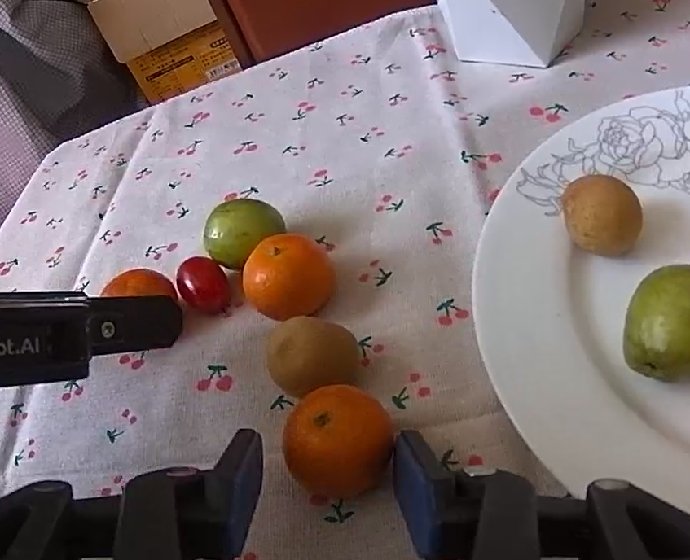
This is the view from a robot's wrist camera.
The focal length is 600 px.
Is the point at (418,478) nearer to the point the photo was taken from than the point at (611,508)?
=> No
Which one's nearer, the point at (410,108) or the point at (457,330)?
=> The point at (457,330)
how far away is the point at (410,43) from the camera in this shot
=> 36.2 cm
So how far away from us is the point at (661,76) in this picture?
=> 26.4 cm
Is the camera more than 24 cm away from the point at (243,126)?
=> Yes
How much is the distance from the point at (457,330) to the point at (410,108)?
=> 15.2 cm
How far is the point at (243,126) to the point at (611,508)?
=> 31.3 cm
